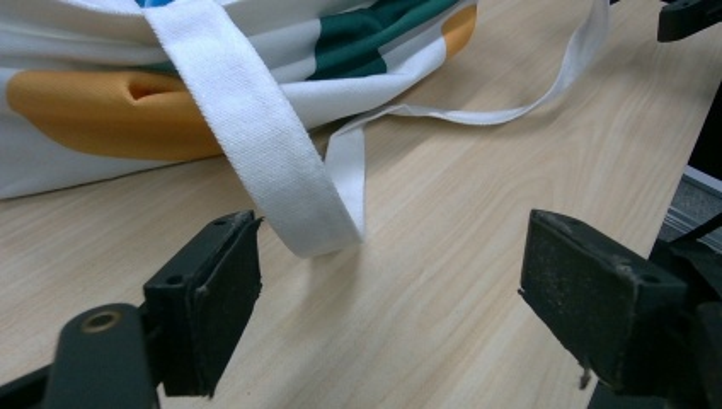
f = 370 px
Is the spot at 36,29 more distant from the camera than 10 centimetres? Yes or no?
yes
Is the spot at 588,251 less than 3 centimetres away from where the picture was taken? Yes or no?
no
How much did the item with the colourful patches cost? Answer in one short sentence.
I can't tell its price from the photo.
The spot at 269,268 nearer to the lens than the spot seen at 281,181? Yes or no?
no
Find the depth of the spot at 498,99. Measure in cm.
26.7 centimetres
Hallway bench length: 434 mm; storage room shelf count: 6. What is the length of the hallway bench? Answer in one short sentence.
The hallway bench is 434 mm long.
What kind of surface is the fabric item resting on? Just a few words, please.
A light wood-grain tabletop
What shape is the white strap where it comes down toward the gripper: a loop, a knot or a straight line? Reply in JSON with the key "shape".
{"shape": "loop"}
